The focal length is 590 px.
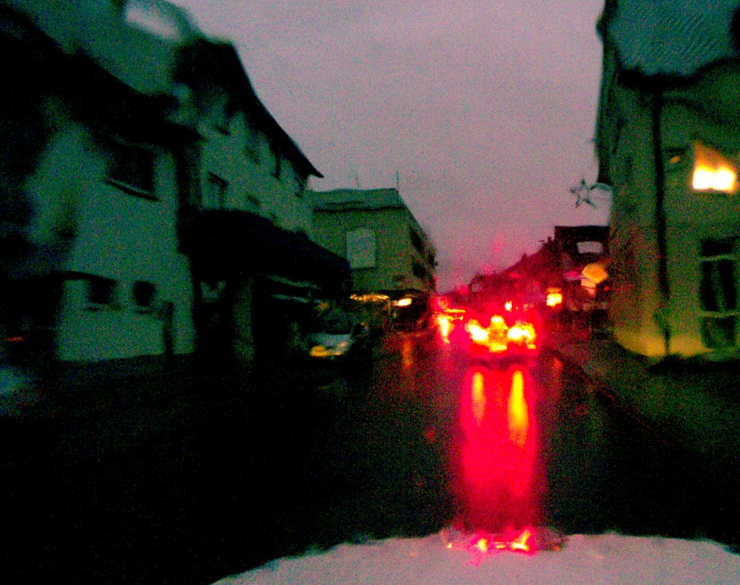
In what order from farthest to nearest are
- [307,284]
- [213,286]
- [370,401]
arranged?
[307,284] > [213,286] > [370,401]

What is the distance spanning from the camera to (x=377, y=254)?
5572 cm

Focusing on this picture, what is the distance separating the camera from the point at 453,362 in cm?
1741

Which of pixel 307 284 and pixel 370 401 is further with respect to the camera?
pixel 307 284

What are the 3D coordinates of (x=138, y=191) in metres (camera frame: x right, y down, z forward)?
(-5.78, -2.60, 17.58)

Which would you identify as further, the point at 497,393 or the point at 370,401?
the point at 497,393

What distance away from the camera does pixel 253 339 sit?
849 inches

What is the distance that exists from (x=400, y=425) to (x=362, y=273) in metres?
48.2

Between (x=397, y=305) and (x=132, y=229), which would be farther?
(x=397, y=305)

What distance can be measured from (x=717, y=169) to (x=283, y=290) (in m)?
16.5

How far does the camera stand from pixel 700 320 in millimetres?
12427

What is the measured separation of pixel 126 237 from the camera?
16907mm

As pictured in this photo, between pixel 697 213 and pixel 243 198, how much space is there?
17416 mm

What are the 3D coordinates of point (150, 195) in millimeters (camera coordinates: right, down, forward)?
(-5656, -2581, 18101)

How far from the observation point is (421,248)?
70.9m

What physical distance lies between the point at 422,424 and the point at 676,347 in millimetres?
7878

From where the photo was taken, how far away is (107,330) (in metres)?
16.0

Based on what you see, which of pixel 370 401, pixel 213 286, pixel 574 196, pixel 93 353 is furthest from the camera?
pixel 574 196

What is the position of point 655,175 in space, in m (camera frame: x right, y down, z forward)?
(6.74, -2.78, 12.86)

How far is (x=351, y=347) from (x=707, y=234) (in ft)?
37.5

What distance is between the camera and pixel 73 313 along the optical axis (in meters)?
15.0

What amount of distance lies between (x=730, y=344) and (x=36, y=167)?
15879mm

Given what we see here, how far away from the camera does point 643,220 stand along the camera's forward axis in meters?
12.9
